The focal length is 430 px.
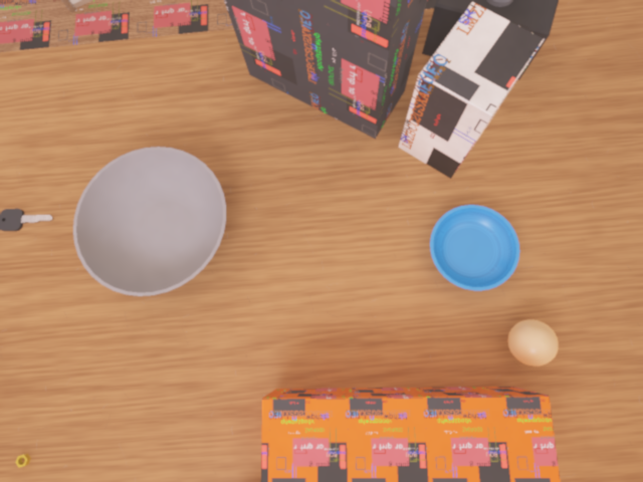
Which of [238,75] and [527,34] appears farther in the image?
[238,75]

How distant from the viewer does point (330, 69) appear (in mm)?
381

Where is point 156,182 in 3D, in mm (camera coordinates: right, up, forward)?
(-171, 61, 441)

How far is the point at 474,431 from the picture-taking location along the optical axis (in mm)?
316

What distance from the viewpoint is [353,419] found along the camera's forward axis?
0.322m

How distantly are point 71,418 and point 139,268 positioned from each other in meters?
0.151

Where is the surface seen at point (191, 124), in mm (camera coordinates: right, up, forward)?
(-143, 128, 468)

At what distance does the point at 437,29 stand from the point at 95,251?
40.2cm

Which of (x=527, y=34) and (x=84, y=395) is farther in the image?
(x=84, y=395)

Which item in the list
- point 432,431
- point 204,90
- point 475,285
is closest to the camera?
point 432,431

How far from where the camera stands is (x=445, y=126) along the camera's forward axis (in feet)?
1.195

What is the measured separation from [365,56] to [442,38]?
0.151 metres

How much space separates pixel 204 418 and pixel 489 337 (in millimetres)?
276

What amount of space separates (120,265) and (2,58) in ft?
1.011

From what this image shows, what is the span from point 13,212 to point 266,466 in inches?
14.57

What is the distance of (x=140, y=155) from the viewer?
0.420 m

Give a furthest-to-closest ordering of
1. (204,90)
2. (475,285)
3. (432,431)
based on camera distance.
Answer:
(204,90)
(475,285)
(432,431)

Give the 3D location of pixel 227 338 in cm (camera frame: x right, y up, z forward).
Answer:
(-9.1, -9.4, 41.2)

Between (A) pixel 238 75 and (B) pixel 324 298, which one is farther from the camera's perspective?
(A) pixel 238 75

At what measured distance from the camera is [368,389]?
38.4cm

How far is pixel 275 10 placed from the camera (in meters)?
0.347

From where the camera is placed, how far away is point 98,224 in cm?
42.2

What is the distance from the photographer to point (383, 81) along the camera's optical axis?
0.355 meters
